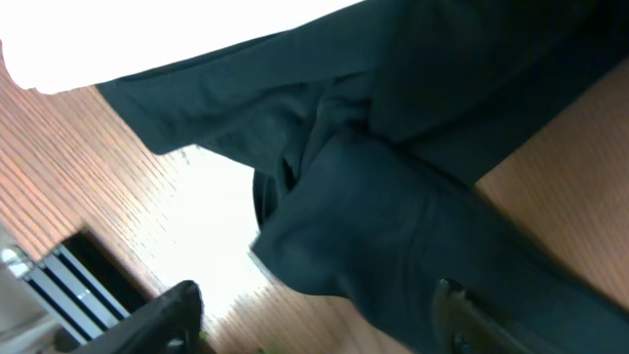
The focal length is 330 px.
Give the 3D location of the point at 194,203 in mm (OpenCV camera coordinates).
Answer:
(-89, 20, 247)

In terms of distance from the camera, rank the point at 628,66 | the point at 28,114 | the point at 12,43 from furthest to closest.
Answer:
the point at 28,114 > the point at 12,43 > the point at 628,66

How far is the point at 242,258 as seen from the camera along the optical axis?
0.836 feet

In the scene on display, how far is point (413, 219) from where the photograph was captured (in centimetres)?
22.1

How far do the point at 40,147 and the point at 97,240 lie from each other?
0.08m

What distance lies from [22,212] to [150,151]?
0.453 ft

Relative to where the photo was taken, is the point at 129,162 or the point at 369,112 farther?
the point at 129,162

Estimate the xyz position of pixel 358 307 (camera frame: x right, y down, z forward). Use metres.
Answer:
(0.032, 0.095, 0.242)

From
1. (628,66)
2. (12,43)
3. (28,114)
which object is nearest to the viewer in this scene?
(628,66)

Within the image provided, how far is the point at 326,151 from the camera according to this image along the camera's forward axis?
0.670ft

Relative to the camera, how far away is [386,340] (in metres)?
0.26

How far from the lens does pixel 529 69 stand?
18.5 cm

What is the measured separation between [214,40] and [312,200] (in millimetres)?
116

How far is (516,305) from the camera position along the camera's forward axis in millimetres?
235

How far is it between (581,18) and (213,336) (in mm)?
330

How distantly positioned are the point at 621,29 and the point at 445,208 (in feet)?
0.44

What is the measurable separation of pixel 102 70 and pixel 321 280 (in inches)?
8.09

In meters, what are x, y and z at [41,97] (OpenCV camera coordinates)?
(-0.195, -0.056, 0.238)

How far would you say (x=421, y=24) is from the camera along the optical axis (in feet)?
0.60

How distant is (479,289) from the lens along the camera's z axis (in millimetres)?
234

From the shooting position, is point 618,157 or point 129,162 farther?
point 129,162

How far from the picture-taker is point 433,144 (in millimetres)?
201
